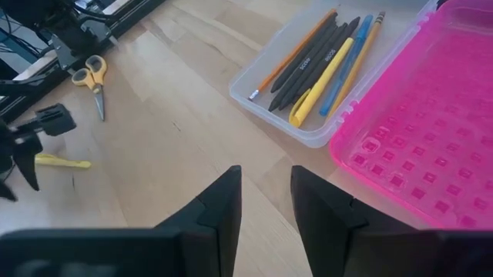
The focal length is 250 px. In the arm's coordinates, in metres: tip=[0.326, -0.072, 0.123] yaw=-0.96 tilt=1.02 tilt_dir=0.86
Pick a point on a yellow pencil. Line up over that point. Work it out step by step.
Yellow pencil: pixel (351, 77)
Going straight down, the gripper lands at: (315, 242)
Error right in the image ≈ 0.066 m
Error up in the image ≈ 0.166 m
Image right, in the arm's axes = (cos(yaw), sin(yaw)) = (cos(-0.96), sin(-0.96)) = (0.574, -0.819)
Image up, in the arm's axes = (-sin(yaw), cos(yaw)) = (0.819, 0.574)
Move = error right × image right + error up × image up = 0.066 × (0.574, -0.819) + 0.166 × (0.819, 0.574) = (0.174, 0.041) m
New position = tip + move = (0.326, -0.072) + (0.174, 0.041) = (0.500, -0.031) m
Length of the move = √(0.174² + 0.041²) = 0.179 m
Lined up before moving (within 0.02 m)? 0.179 ≥ 0.02, so no
